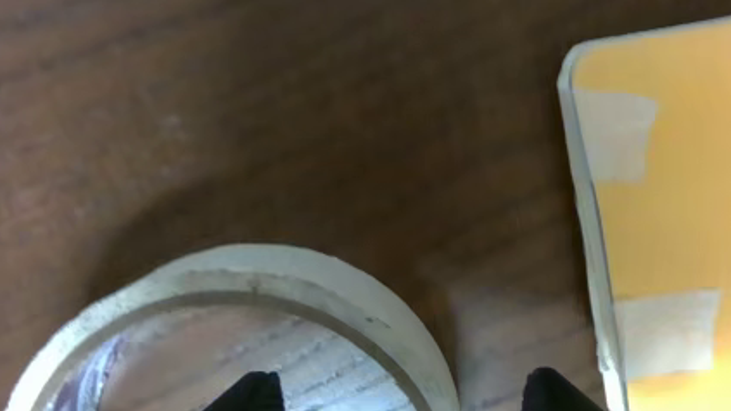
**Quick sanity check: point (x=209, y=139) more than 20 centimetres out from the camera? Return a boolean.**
false

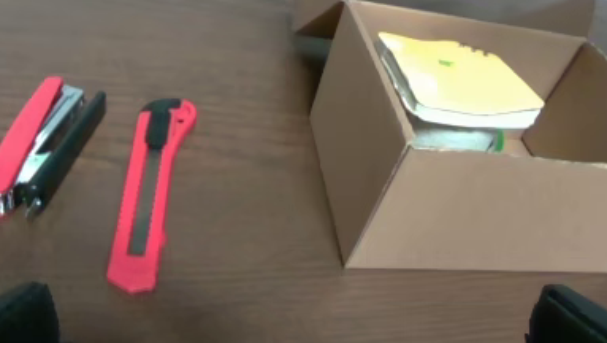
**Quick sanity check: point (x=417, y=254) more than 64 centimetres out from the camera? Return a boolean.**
false

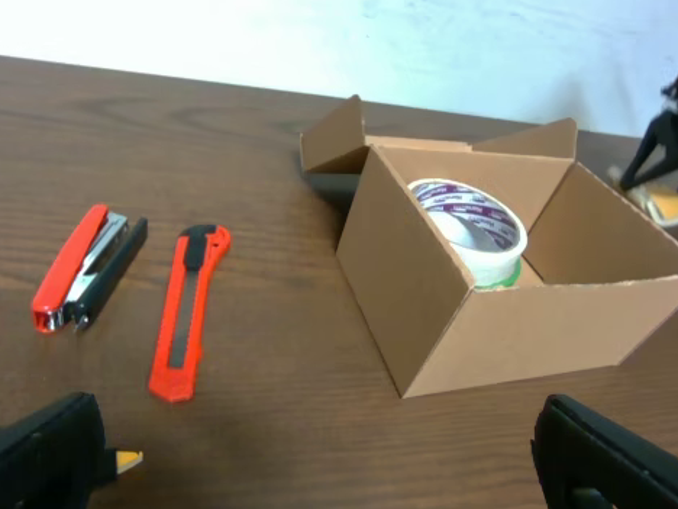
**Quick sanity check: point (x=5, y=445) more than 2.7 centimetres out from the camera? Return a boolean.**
true

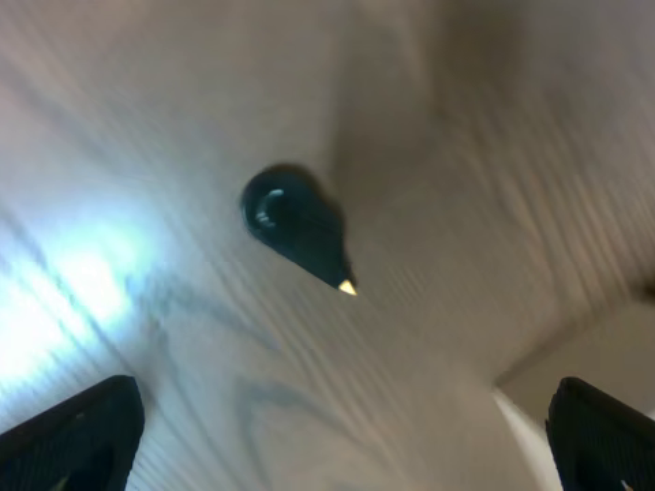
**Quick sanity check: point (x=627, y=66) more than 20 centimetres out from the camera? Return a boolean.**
true

